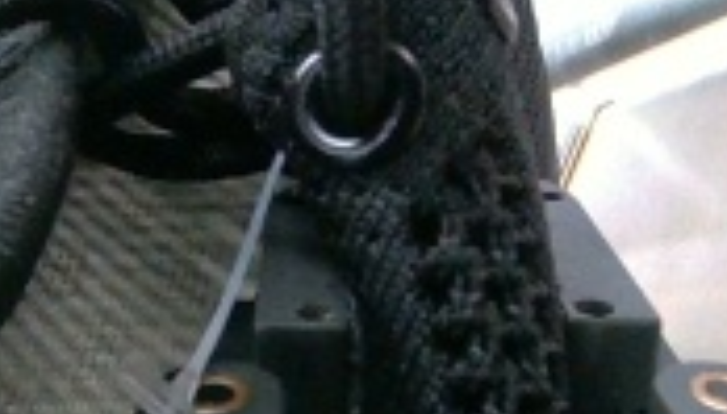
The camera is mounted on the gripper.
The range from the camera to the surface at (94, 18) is 8.6 centimetres.
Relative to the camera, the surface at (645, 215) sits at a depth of 47.8 centimetres.
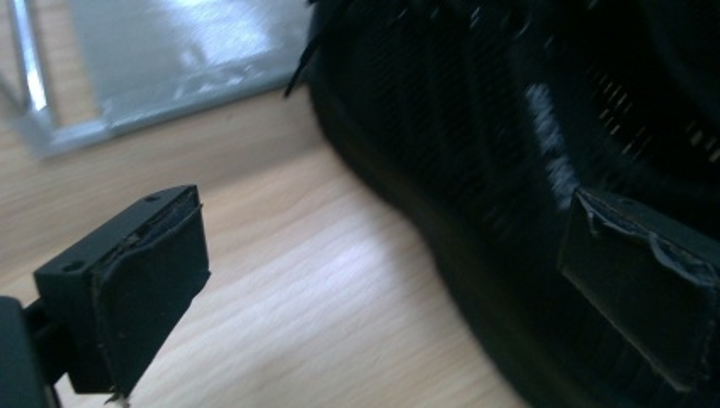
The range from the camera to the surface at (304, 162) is 19.8 centimetres.
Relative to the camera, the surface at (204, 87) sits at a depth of 21.7 centimetres.
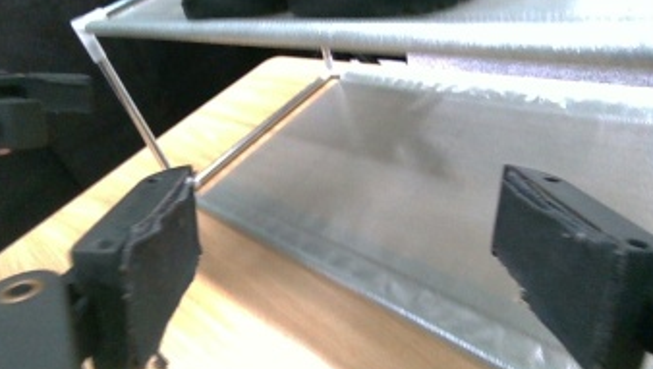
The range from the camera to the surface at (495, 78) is 44.7 centimetres.
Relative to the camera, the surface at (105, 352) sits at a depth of 6.9 centimetres.
